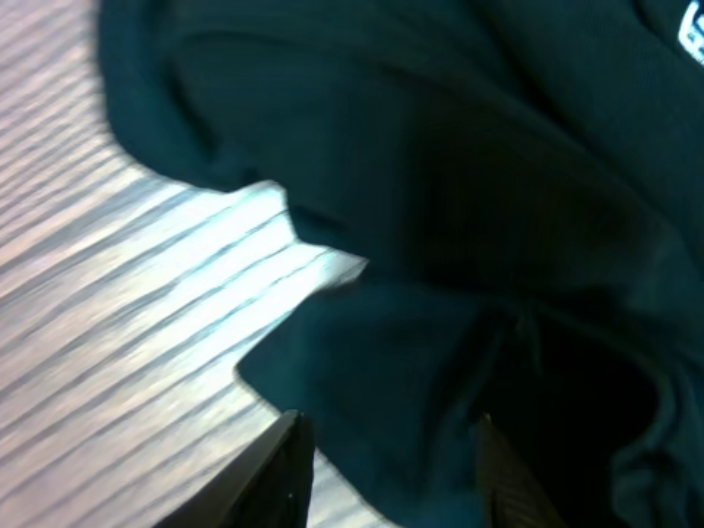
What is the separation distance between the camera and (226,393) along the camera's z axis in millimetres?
165

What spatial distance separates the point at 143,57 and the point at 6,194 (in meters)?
0.081

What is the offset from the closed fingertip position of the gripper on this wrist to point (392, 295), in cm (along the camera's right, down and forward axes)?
(0.5, -2.5, 5.4)

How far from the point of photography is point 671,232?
108mm

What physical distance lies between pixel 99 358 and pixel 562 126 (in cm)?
16.0

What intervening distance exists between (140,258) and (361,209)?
3.12 inches

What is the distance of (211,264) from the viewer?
0.518ft

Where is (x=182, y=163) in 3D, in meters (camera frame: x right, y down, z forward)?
(-0.039, -0.024, 0.115)

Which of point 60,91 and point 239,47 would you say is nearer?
point 239,47

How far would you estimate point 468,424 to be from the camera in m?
0.146

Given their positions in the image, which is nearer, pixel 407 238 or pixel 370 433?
pixel 407 238

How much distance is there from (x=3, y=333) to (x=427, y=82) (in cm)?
15.8

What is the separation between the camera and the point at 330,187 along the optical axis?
0.123 m

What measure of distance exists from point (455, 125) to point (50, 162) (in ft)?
0.412

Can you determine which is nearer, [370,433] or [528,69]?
[528,69]

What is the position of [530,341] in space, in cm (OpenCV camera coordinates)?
(5.2, 2.2, 13.3)

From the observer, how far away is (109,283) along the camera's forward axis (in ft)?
0.528

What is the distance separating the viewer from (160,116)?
111mm

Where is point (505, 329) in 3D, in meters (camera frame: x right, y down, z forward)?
(0.046, 0.020, 0.140)

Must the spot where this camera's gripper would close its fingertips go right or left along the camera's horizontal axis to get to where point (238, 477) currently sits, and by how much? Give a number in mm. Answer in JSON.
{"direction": "left", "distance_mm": 24}

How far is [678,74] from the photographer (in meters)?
0.109

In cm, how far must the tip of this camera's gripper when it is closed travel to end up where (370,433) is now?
6.3

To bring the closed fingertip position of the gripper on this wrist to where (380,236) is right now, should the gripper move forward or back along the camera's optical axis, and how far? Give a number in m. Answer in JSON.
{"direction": "forward", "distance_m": 0.033}

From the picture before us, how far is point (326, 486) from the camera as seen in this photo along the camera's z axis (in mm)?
168

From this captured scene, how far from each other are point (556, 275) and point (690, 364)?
0.039 meters
